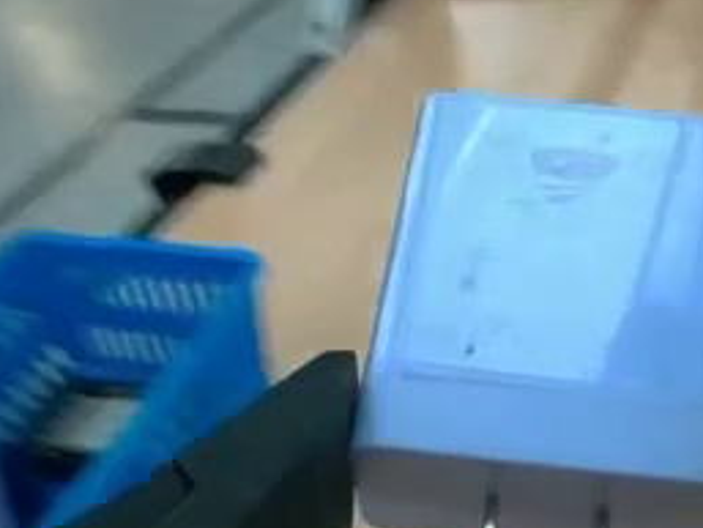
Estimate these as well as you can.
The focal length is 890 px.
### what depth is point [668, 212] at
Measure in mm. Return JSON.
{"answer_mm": 107}

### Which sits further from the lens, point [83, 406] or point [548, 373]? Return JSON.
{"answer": "point [83, 406]"}

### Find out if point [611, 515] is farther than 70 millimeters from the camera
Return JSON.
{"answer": true}

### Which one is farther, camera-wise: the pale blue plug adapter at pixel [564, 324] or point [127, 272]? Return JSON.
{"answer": "point [127, 272]"}

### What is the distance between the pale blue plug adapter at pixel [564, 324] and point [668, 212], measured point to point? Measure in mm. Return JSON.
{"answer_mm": 22}

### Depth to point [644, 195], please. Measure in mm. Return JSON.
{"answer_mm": 109}

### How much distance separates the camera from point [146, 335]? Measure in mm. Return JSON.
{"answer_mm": 327}

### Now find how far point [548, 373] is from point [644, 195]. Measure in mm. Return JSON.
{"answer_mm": 29}

